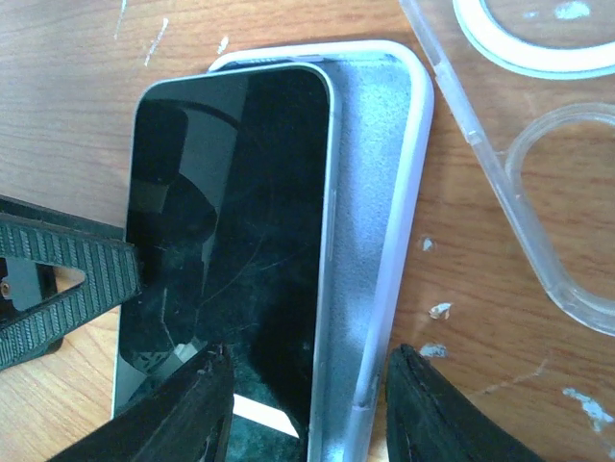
The distance from the camera to pixel (x=588, y=325) is 8 cm.
Straight-line distance, pixel (x=69, y=70) to pixel (x=479, y=346): 21 cm.
Looking at pixel (x=69, y=70) and pixel (x=578, y=149), the one further back is pixel (x=69, y=70).
The z-distance from the camera to pixel (x=359, y=33) is 11 cm.
From the lens, pixel (x=464, y=130) is about 9 cm away.
The distance from the camera to pixel (x=449, y=304) is 9 cm.
In the real scene, pixel (x=359, y=33) and pixel (x=578, y=149) are separated by 6 cm, point to point.
